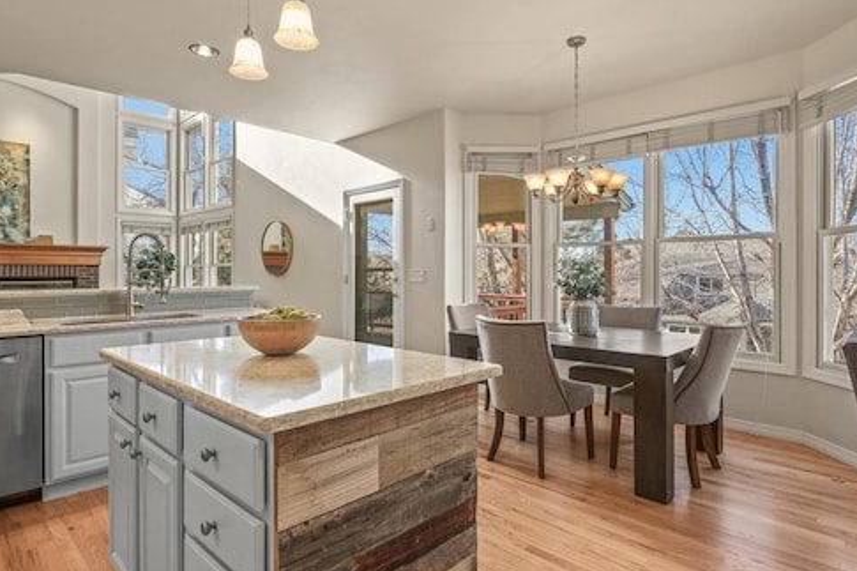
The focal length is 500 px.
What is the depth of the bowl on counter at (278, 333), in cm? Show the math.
Opposite edges: (238, 331), (318, 329)
Physical size ≈ 27.3 cm
Size in pixels = √((318 − 238)² + (331 − 329)²) = 80 px
Distance from the camera = focal length × physical size / size in pixels = 500 × 27.3 / 80 = 170.6 cm
